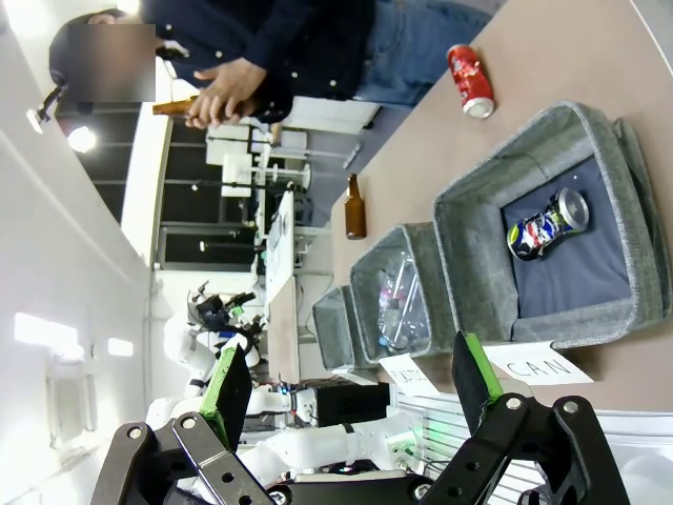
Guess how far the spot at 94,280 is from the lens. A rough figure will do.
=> 3.03 m
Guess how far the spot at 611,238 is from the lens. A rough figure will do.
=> 0.34 m
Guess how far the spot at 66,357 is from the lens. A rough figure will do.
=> 2.31 m
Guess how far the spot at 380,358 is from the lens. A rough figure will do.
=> 0.79 m
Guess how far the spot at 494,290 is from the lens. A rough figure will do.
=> 0.51 m
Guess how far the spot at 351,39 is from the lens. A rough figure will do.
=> 0.78 m
